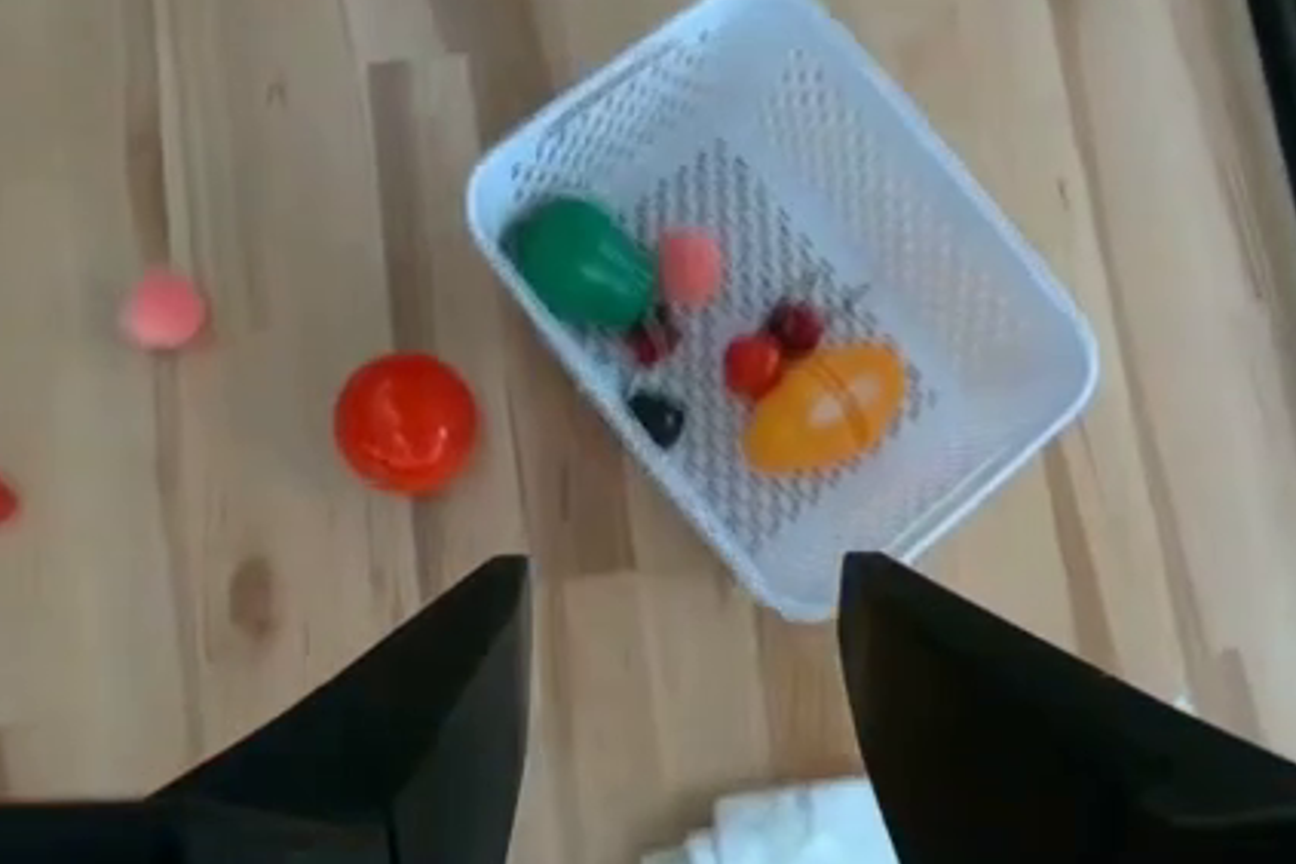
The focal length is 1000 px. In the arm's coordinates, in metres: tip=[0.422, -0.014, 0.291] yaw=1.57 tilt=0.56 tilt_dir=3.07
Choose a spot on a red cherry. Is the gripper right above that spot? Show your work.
Red cherry: at (752, 363)
Going straight down, the gripper lands at: (601, 613)
Error right in the picture ≈ 0.059 m
Error up in the picture ≈ 0.099 m
Picture right, in the arm's axes = (cos(yaw), sin(yaw)) = (cos(1.57), sin(1.57)) = (0.001, 1.000)
Picture up, in the arm's axes = (-sin(yaw), cos(yaw)) = (-1.000, 0.001)
Move = error right × picture right + error up × picture up = 0.059 × (0.001, 1.000) + 0.099 × (-1.000, 0.001) = (-0.099, 0.059) m
Goal = tip + move = (0.422, -0.014) + (-0.099, 0.059) = (0.323, 0.045) m
Distance to move = √((-0.099)² + 0.059²) = 0.115 m
Lined up (within 0.02 m)? 0.115 ≥ 0.02, so no
